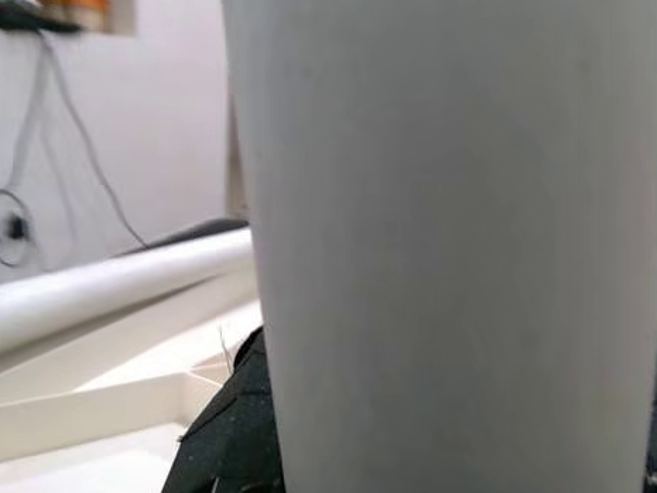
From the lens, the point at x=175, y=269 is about 0.416 metres away.
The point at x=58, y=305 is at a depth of 0.345 metres.
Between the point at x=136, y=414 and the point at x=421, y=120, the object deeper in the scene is the point at x=136, y=414.
